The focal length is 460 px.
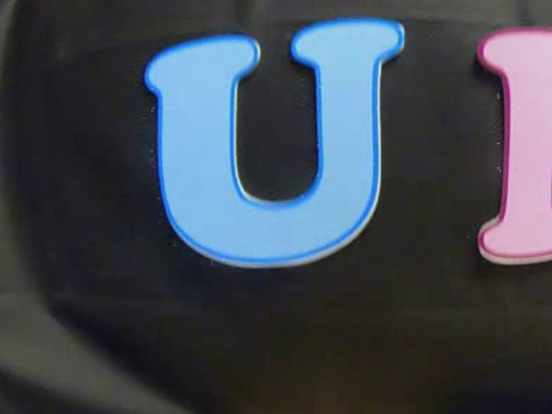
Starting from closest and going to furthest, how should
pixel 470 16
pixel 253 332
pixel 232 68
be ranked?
pixel 470 16 → pixel 232 68 → pixel 253 332

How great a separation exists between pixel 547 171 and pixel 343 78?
26.1 centimetres

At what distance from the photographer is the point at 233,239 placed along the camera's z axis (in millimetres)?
530

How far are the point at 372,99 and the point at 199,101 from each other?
0.21 metres

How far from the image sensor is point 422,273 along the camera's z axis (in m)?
0.49

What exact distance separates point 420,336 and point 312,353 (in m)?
0.15

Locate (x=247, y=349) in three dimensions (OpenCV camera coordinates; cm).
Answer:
(-5.3, 21.1, 59.5)

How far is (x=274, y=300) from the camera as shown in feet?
1.82

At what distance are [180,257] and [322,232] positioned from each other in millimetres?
201

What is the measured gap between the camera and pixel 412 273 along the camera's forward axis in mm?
494

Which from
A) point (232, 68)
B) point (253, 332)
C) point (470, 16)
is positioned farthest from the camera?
point (253, 332)

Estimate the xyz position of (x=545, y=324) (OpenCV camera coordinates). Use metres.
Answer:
(0.313, 0.164, 0.446)

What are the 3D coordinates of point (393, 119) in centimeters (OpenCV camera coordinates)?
(12.5, -11.0, 47.9)

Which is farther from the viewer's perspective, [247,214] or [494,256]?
[247,214]

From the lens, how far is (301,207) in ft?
1.67

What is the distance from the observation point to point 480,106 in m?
0.45

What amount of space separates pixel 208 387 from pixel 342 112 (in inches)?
19.13

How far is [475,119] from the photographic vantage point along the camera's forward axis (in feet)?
1.47

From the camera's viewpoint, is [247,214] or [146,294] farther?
[146,294]

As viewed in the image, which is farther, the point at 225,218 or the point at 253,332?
the point at 253,332

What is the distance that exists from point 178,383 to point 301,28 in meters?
0.58

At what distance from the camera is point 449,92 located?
45.5cm

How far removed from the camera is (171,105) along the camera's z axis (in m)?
0.54
